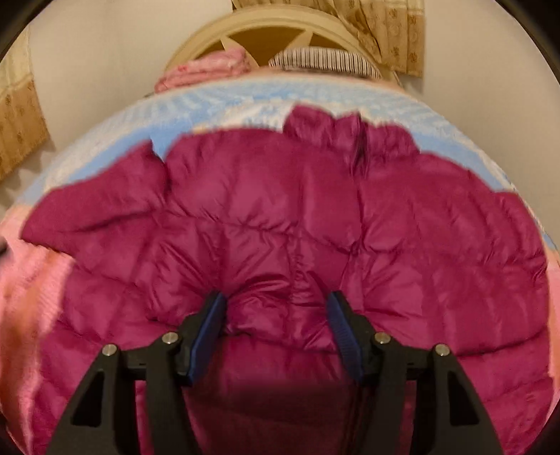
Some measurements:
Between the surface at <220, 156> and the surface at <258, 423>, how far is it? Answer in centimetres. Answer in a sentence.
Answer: The actual distance between the surface at <258, 423> and the surface at <220, 156> is close to 22.6 centimeters.
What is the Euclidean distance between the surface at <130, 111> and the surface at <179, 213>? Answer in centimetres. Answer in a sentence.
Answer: From the surface at <130, 111> to the surface at <179, 213> it is 94.0 centimeters.
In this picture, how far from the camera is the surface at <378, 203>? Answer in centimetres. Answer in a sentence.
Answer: The surface at <378, 203> sits 17.0 centimeters from the camera.
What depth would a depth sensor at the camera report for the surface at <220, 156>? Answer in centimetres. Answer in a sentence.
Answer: From the lens, the surface at <220, 156> is about 21.3 centimeters away.
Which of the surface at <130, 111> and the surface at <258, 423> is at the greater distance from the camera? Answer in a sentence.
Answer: As for the surface at <130, 111> and the surface at <258, 423>, the farther away is the surface at <130, 111>.
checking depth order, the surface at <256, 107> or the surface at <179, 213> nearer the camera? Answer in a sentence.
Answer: The surface at <256, 107> and the surface at <179, 213> differ in depth, and the closer of them is the surface at <179, 213>.
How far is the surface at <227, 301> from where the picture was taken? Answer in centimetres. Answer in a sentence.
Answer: The surface at <227, 301> sits 11.4 centimeters from the camera.
